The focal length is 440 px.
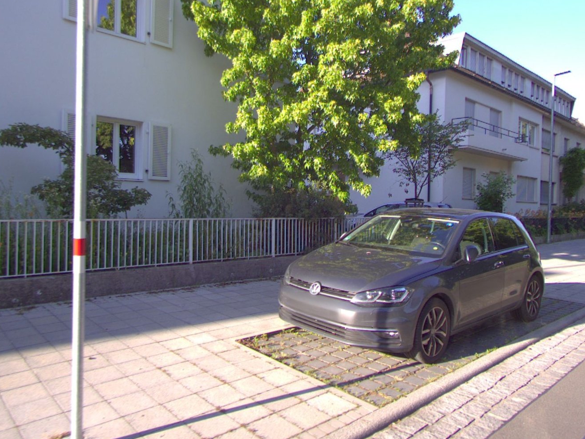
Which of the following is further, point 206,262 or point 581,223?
point 581,223

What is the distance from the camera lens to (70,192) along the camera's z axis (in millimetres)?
6673

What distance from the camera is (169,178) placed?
9.82m

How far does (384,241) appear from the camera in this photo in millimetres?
5452

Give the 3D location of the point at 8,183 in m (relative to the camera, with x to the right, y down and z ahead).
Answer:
(-5.14, -0.62, 7.53)

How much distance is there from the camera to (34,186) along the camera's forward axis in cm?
716

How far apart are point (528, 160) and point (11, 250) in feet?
86.5

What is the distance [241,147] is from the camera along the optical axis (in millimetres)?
9198

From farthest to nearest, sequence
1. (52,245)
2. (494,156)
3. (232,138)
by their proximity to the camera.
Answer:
(494,156)
(232,138)
(52,245)

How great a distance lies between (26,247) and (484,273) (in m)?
5.64

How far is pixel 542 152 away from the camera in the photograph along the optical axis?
89.2ft

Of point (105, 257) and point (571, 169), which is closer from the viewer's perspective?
point (105, 257)

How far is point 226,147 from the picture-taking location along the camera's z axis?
378 inches

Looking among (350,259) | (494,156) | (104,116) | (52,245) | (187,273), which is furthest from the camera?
(494,156)

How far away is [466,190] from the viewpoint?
21101 millimetres

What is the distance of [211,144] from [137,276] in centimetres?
488

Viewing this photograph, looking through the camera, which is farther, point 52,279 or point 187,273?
point 187,273

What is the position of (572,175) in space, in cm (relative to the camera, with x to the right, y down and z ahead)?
(1789, -277, 2994)

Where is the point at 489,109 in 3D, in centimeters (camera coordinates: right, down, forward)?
(955, -518, 2236)

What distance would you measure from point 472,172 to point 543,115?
30.5 ft

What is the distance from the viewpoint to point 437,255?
4.71m

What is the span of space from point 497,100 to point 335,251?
68.5 ft

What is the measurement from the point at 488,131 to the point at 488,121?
436mm
